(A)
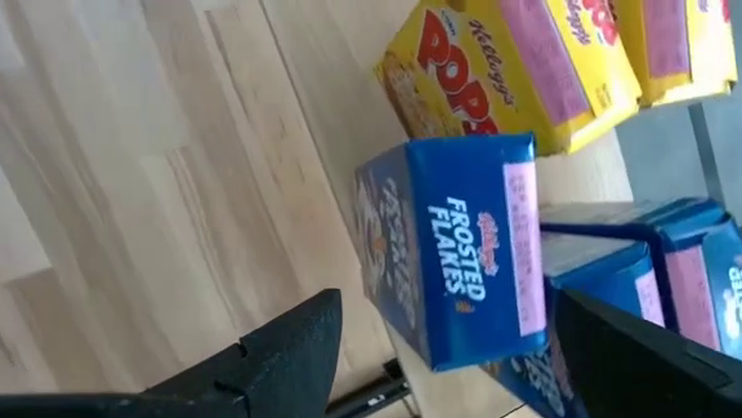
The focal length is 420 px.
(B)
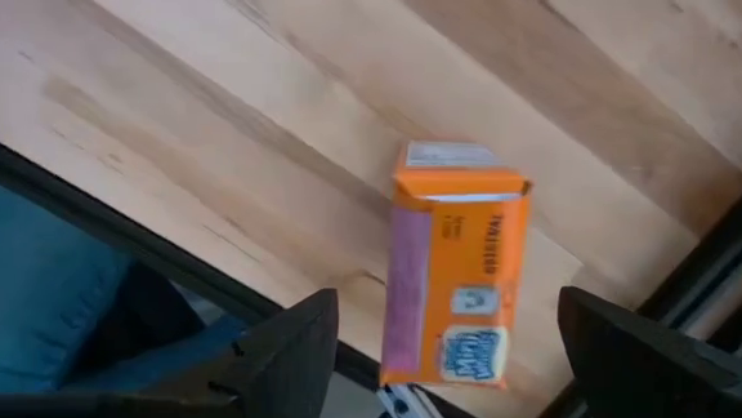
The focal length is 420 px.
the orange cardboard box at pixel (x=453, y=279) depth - 12.5 centimeters.
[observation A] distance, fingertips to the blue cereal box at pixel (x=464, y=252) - 2.4 centimeters.
